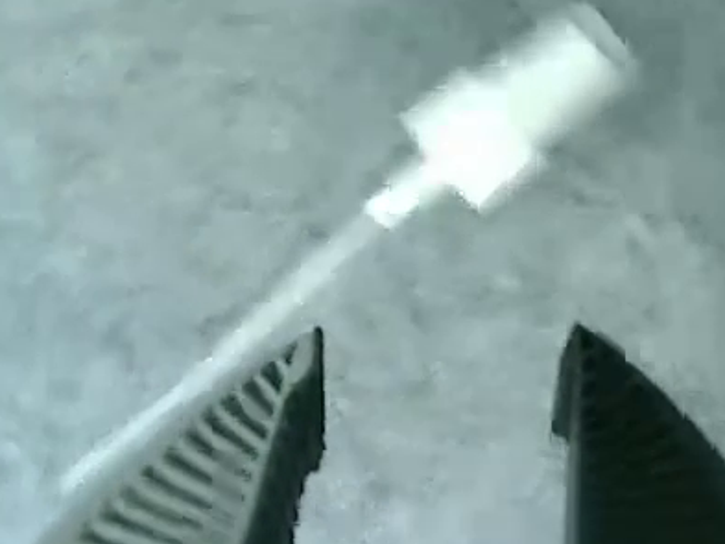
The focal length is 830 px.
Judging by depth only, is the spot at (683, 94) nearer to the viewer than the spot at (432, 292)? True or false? True
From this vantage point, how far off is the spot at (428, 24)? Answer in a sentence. Measured from the camera, the spot at (428, 24) is 175 mm away.
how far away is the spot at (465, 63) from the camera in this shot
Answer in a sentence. Looking through the camera, the spot at (465, 63) is about 177 mm away.
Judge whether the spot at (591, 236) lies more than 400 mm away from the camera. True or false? False
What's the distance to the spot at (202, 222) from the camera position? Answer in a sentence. In camera coordinates, the spot at (202, 222) has a depth of 201 mm.
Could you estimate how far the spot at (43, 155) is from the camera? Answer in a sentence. Looking through the camera, the spot at (43, 155) is about 199 mm away.
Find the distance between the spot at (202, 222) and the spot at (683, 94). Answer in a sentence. A string stretched from the spot at (202, 222) to the spot at (683, 94) would measure 113 mm.
